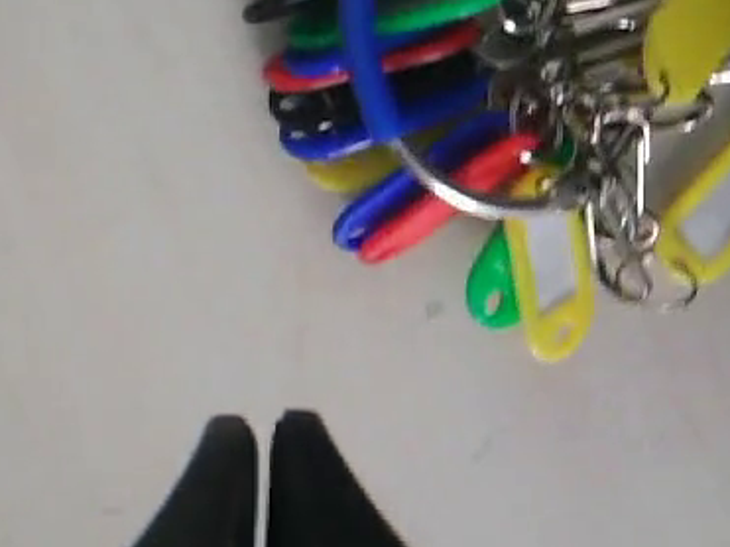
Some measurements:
I want to know how far point 248,508 is from the camera. Use a full sentence.
Seen from the camera, point 248,508 lies at a depth of 9cm.
For point 608,400 and point 429,140, how much farther from the camera is the first? Use a full sentence.
The depth gap between point 429,140 and the farther point 608,400 is 5cm.
Is the camera closer to point 514,414 than to point 313,75?
No
